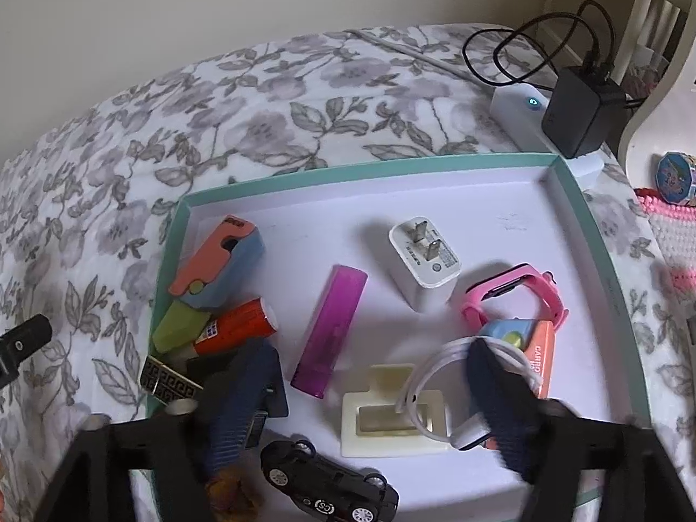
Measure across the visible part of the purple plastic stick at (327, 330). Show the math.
Physical size: about 8.1 cm
Endpoints: (305, 393), (350, 266)
Size in pixels = sqrt((350 - 305)^2 + (393 - 266)^2) = 135 px
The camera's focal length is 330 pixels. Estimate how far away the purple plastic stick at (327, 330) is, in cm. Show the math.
Depth = focal length * physical size / size in pixels = 330 * 8.1 / 135 = 19.8 cm
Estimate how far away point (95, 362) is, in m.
0.20
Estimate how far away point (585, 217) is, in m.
0.20
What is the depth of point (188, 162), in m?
0.28
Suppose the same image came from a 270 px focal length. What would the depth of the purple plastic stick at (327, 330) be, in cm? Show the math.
Depth = focal length * physical size / size in pixels = 270 * 8.1 / 135 = 16.2 cm
